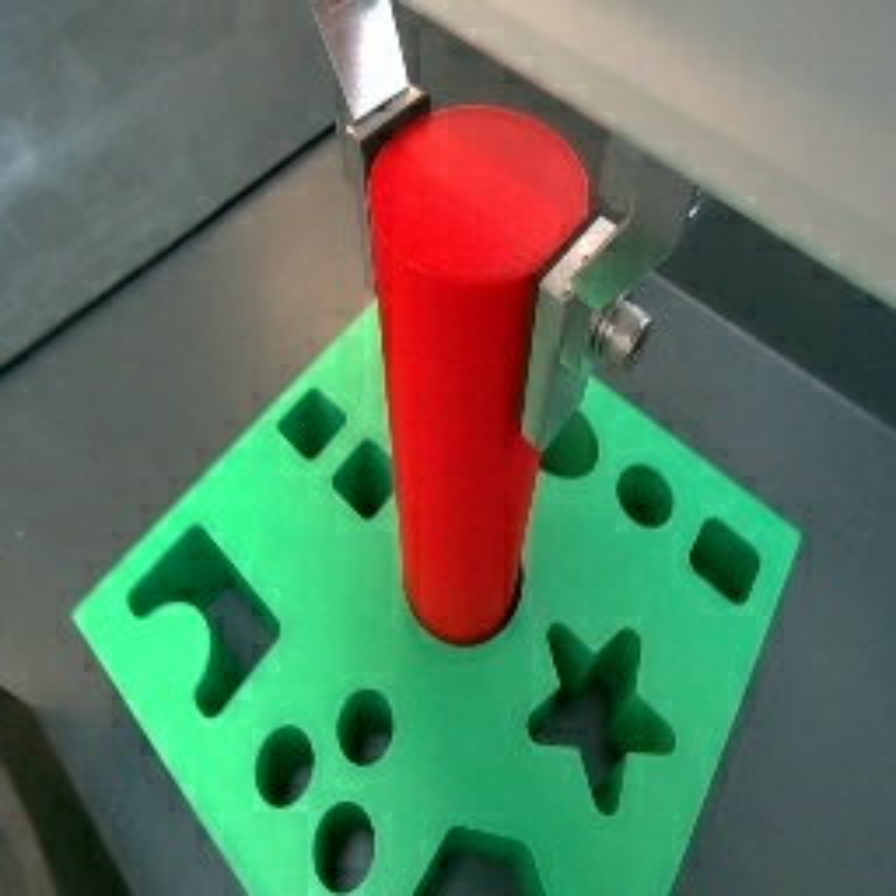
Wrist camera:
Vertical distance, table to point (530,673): 5cm
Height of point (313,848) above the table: 5cm
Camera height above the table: 26cm
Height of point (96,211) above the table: 3cm
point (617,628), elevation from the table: 5cm
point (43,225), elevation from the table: 4cm
